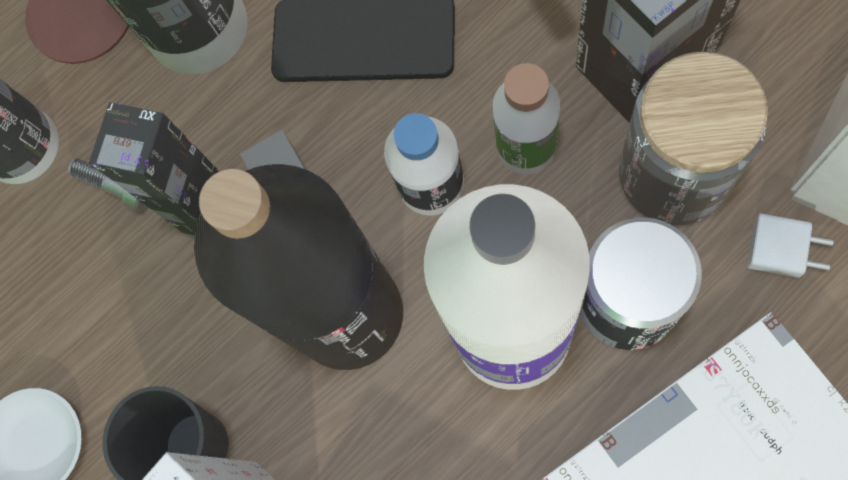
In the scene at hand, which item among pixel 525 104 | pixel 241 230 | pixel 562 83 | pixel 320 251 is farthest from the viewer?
pixel 562 83

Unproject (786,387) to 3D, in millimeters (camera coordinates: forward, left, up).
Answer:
(688, -253, -103)

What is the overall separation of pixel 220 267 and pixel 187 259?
29.2cm

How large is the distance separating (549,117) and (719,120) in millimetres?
117

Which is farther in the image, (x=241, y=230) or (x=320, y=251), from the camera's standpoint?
(x=320, y=251)

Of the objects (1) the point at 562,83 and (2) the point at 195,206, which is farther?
(1) the point at 562,83

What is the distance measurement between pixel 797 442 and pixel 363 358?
30.9cm

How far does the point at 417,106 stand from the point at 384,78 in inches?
1.42

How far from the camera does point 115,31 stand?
2.763 feet

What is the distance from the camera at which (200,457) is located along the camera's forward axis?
61.4cm

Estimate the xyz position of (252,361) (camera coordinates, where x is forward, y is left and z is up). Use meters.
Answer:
(0.763, 0.133, -0.094)

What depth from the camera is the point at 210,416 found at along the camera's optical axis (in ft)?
2.332

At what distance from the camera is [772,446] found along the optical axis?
67.9 cm

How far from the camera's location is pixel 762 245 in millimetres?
725

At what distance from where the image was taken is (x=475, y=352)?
573 mm

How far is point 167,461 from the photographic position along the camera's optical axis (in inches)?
21.95

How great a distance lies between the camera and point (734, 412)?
2.255ft
